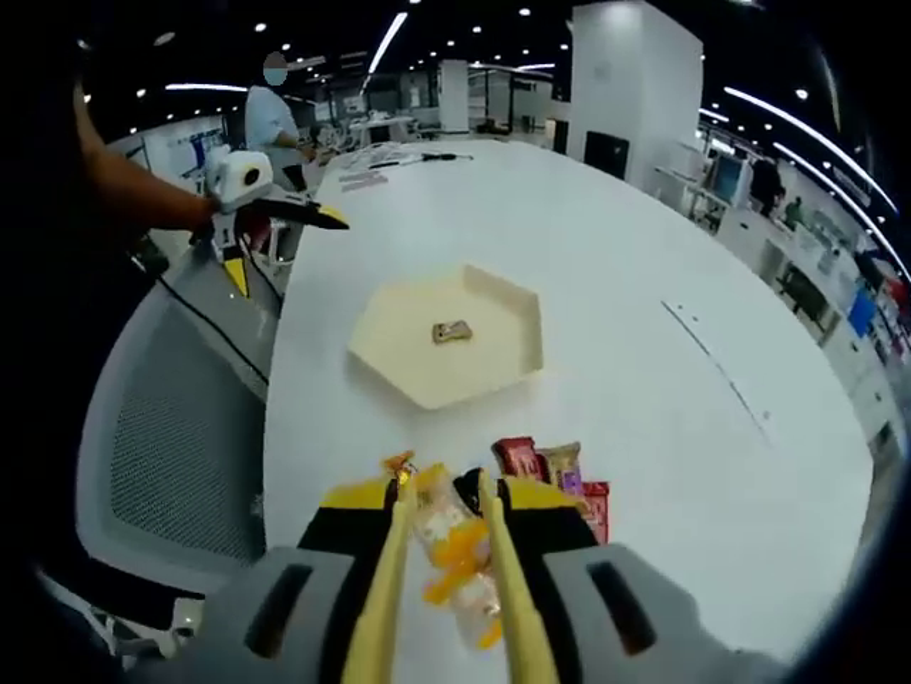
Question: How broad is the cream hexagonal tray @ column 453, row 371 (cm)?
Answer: 20.4

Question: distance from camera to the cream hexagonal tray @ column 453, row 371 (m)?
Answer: 0.307

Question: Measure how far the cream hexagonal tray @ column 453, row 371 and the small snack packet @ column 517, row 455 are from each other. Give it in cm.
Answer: 11.1

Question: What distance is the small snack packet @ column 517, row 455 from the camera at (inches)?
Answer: 9.2

